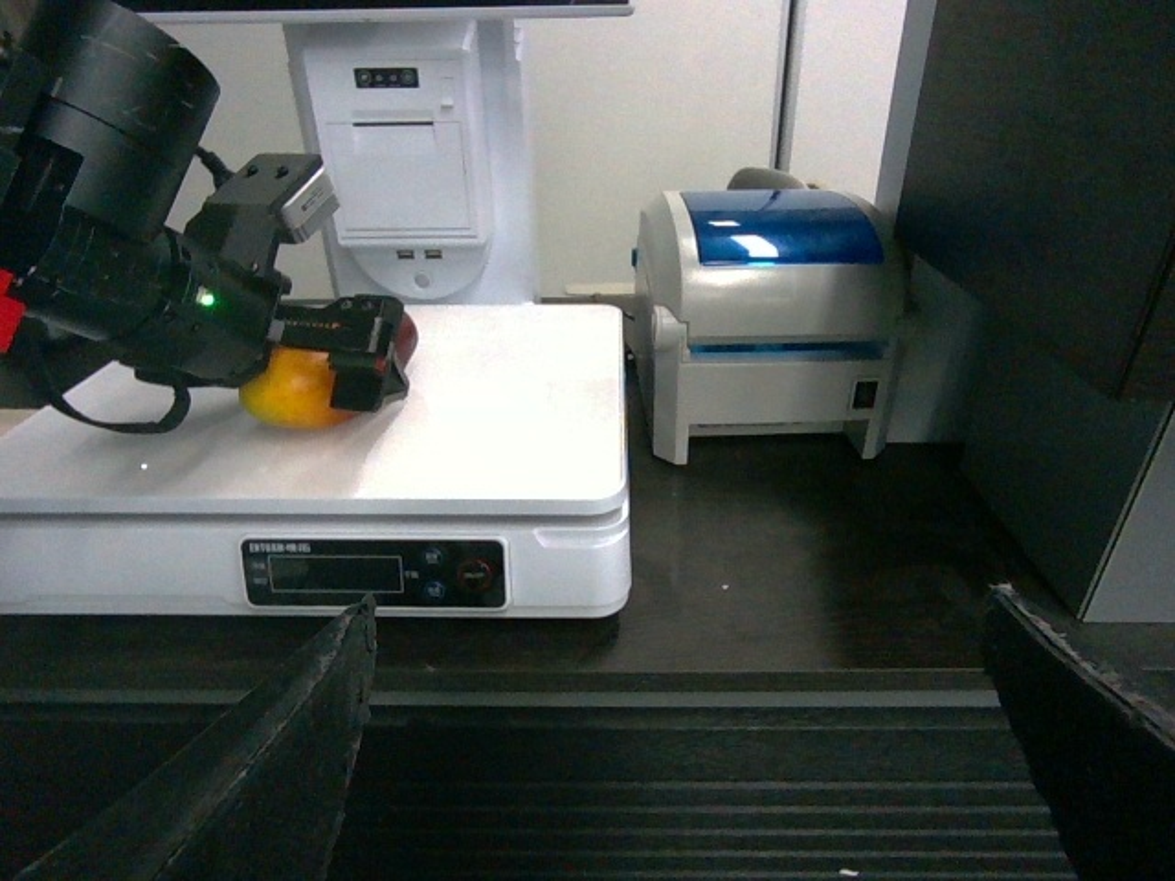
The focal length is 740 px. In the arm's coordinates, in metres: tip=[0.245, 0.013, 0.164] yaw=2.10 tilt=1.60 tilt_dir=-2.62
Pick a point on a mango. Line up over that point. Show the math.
Mango: at (292, 391)
Going straight down, the gripper lands: below the image
Gap right in the image ≈ -0.171 m
Gap up in the image ≈ 0.272 m
Image right, in the arm's axes = (cos(yaw), sin(yaw)) = (cos(2.10), sin(2.10)) = (-0.505, 0.863)
Image up, in the arm's axes = (-sin(yaw), cos(yaw)) = (-0.863, -0.505)
Move = gap right × image right + gap up × image up = -0.171 × (-0.505, 0.863) + 0.272 × (-0.863, -0.505) = (-0.148, -0.285) m
Goal = tip + move = (0.245, 0.013) + (-0.148, -0.285) = (0.097, -0.272) m
Distance to move = √((-0.148)² + (-0.285)²) = 0.321 m
Lined up to begin with (within 0.02 m)? 0.321 ≥ 0.02, so no
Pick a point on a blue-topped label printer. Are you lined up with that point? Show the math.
Blue-topped label printer: at (772, 312)
Going straight down, the gripper lands: below the image
Gap right in the image ≈ 0.102 m
Gap up in the image ≈ 0.407 m
Image right, in the arm's axes = (cos(yaw), sin(yaw)) = (cos(2.10), sin(2.10)) = (-0.505, 0.863)
Image up, in the arm's axes = (-sin(yaw), cos(yaw)) = (-0.863, -0.505)
Move = gap right × image right + gap up × image up = 0.102 × (-0.505, 0.863) + 0.407 × (-0.863, -0.505) = (-0.403, -0.118) m
Goal = tip + move = (0.245, 0.013) + (-0.403, -0.118) = (-0.158, -0.105) m
Distance to move = √((-0.403)² + (-0.118)²) = 0.420 m
Lined up (within 0.02 m)? 0.420 ≥ 0.02, so no
